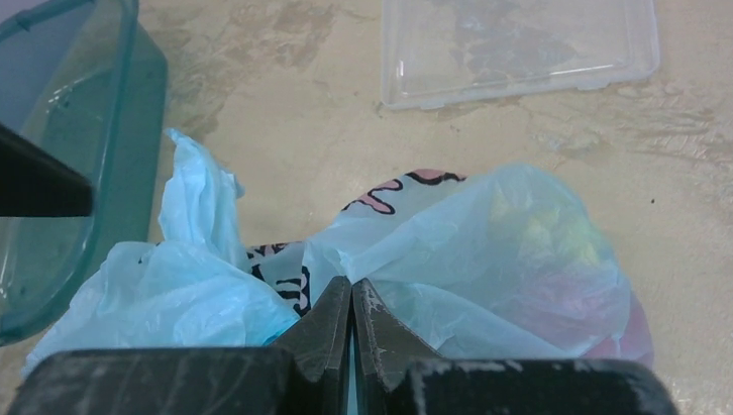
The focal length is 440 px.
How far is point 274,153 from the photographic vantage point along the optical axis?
0.399m

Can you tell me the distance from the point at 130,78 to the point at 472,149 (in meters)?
0.315

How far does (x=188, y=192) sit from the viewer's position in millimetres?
208

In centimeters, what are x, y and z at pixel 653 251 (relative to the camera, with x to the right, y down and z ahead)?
(17.8, 2.8, 27.2)

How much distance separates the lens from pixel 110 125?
352 mm

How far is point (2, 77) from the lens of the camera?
489 millimetres

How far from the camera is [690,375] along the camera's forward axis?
24.3 centimetres

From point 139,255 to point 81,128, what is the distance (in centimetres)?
40.9

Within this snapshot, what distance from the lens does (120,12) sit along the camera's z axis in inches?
17.41

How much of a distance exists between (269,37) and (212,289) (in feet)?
1.193

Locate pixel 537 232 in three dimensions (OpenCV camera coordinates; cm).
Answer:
(7.6, 1.1, 19.7)

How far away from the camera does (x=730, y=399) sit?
9.22 inches

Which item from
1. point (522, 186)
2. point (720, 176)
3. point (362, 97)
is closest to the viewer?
point (522, 186)

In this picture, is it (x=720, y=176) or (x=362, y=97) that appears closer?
(x=720, y=176)

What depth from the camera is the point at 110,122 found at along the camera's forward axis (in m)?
0.353

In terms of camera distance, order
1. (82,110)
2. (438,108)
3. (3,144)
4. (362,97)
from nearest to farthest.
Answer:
(3,144), (438,108), (362,97), (82,110)

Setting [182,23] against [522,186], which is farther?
[182,23]

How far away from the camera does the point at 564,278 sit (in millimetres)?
192

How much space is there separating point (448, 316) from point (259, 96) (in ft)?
1.080

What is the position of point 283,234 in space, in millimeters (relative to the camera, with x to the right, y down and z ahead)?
(-69, 23, 363)

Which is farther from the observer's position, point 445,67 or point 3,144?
point 445,67

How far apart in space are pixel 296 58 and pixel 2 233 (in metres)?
0.385

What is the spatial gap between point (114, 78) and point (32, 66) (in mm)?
231
